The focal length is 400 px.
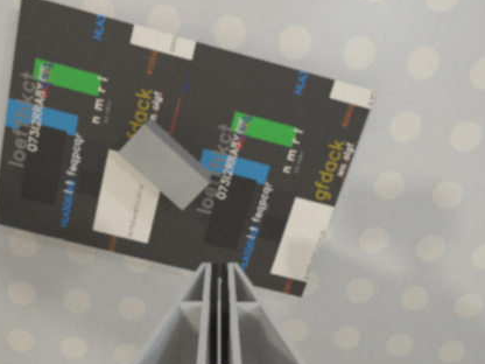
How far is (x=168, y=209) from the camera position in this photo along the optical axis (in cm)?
25.6

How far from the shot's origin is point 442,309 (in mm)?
302

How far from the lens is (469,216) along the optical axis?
280 mm

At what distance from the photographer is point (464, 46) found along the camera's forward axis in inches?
9.64

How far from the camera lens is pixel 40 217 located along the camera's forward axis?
9.95 inches

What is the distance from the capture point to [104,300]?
286 millimetres

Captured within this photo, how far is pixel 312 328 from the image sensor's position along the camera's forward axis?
0.988 feet

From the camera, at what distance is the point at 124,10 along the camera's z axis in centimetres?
22.7

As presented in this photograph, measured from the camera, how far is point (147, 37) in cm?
22.3
